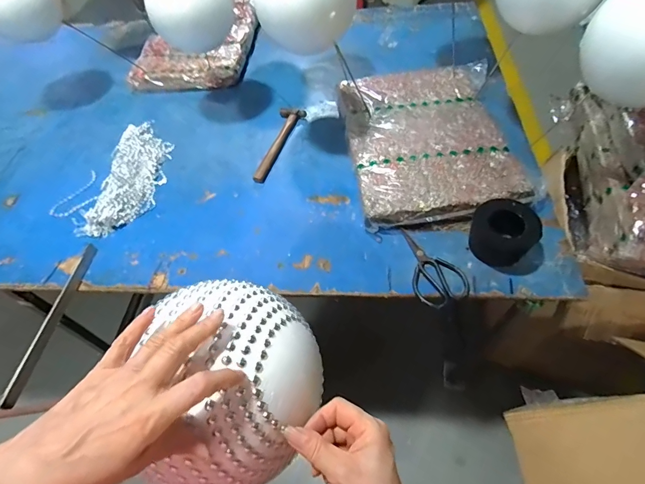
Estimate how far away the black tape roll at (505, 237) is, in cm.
69.2
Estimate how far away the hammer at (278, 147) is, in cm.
95.6
